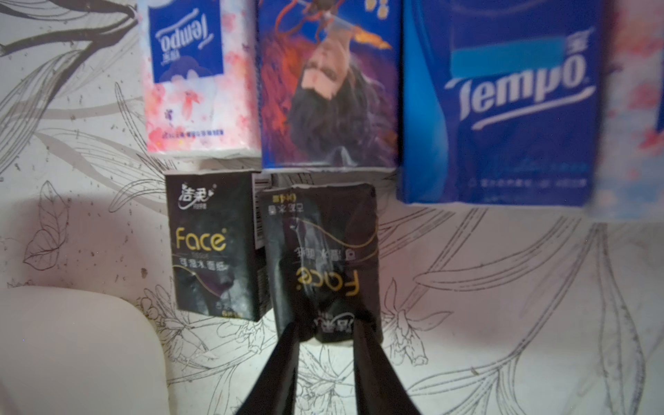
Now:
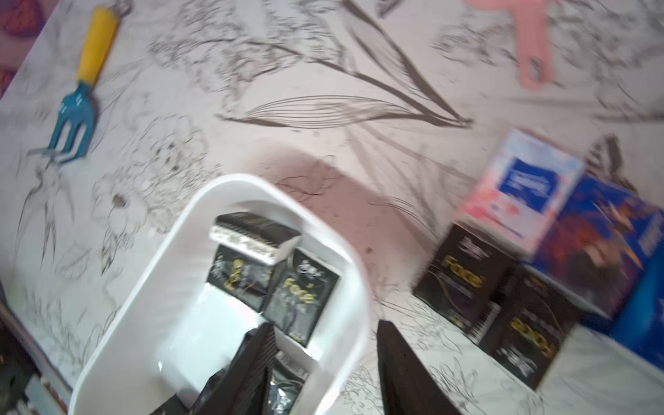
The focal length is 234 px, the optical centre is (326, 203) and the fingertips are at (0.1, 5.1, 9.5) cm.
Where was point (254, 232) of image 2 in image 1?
out of view
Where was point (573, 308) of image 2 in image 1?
[349, 188]
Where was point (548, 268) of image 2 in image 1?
[280, 155]
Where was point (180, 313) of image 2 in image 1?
out of view
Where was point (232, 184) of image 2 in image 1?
out of view
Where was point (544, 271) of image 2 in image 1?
[278, 163]
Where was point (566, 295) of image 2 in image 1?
[326, 177]
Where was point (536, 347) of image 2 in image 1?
[335, 293]
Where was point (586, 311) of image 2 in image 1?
[363, 179]
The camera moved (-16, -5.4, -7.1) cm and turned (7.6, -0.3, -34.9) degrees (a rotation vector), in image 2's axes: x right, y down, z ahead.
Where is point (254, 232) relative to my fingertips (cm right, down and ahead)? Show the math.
In image 1: out of view, so can't triangulate
Depth by eye ≈ 19.8 cm
Right of the camera ≈ -6.1 cm
Down from the camera ≈ 2.3 cm
From the fingertips = (right, down, depth) - fingertips = (-6.1, 2.3, 19.8) - (0.1, 5.1, 9.5) = (-6.2, -2.8, 10.3) cm
Between the fingers? no
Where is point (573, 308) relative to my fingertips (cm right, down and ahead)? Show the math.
In image 1: (349, 188)
Lens distortion: small
With the camera's turn undone = (349, 188) rotated by (-7.6, 0.3, 34.9) degrees = (346, 234)
Parallax in x = 346 - 573 = -227 px
Pixels from centre = 346 - 326 = 20 px
Depth = (focal length × move right - pixels from centre × move ahead) / parallax = (234 × (-16) - 20 × (-7.1)) / (-227) = (-3744 - (-142)) / (-227) = -3602 / (-227) = 15.9 cm
Right of the camera ≈ 16.9 cm
Down from the camera ≈ 6.7 cm
From the fingertips = (right, down, depth) - fingertips = (16.9, 6.7, 15.9) - (0.1, 5.1, 9.5) = (16.8, 1.6, 6.4) cm
Between the fingers? no
